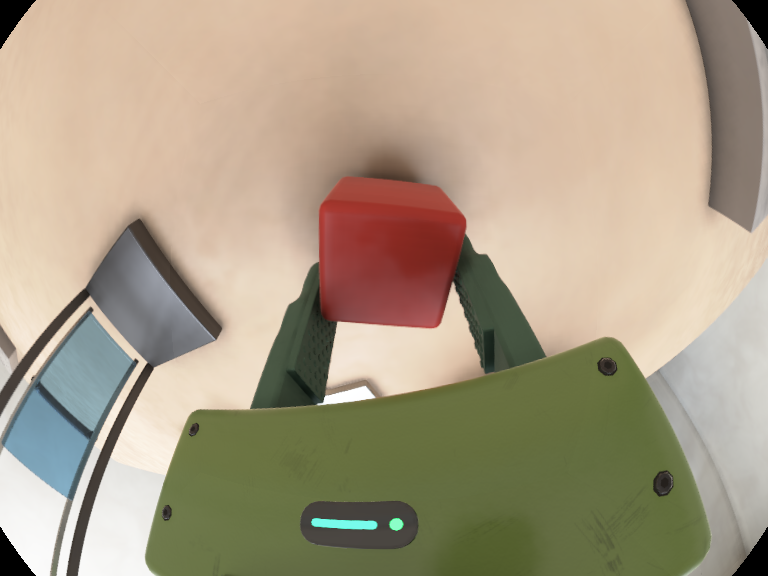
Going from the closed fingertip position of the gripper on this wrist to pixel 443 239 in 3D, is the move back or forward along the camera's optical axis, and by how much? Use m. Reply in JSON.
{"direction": "back", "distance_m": 0.058}

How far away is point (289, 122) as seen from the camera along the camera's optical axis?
117 mm

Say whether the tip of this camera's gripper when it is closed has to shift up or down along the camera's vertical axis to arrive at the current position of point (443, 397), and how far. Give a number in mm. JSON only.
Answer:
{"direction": "down", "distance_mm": 37}

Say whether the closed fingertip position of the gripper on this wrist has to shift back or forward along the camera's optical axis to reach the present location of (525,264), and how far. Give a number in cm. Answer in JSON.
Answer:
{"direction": "forward", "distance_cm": 2.7}

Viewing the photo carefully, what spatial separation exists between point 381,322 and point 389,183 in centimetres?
5.9

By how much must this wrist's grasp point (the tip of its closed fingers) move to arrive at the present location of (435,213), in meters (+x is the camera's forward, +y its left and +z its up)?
(-0.061, -0.014, 0.006)

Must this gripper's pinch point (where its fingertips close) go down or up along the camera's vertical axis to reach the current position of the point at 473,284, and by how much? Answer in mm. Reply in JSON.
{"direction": "down", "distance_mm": 17}

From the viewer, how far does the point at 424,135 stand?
0.13 meters

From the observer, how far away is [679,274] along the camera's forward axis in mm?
188

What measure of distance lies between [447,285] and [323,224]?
49mm

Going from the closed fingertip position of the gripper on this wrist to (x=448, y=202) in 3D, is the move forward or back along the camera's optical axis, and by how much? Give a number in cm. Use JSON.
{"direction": "back", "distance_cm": 4.9}

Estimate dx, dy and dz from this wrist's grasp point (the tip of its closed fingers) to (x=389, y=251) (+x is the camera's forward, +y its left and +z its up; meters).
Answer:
(-0.055, 0.000, -0.006)

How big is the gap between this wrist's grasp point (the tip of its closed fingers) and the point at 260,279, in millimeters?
89

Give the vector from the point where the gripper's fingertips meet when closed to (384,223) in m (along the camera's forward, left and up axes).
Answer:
(-0.061, 0.002, 0.002)

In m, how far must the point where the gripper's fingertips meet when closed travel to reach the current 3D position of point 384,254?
0.06

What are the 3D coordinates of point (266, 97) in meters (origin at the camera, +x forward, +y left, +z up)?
(0.108, 0.061, 0.099)

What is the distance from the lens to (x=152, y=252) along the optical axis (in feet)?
0.46

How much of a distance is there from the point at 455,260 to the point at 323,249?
4.6 cm

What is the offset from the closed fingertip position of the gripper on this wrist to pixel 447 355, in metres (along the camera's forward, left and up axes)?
(0.073, -0.051, -0.074)

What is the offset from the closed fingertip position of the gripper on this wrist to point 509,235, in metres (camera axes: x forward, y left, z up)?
(0.015, -0.078, 0.016)
